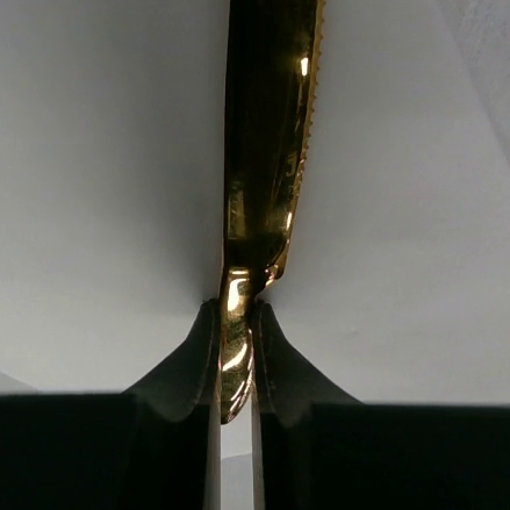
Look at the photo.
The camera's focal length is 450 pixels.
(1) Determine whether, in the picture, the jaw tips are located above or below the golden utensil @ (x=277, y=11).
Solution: In the picture, the jaw tips are below the golden utensil @ (x=277, y=11).
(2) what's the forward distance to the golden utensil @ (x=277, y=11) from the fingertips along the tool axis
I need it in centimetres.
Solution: 1.0 centimetres along the approach axis.
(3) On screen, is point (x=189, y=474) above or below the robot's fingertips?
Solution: Point (x=189, y=474) appears below the robot's fingertips in the picture.
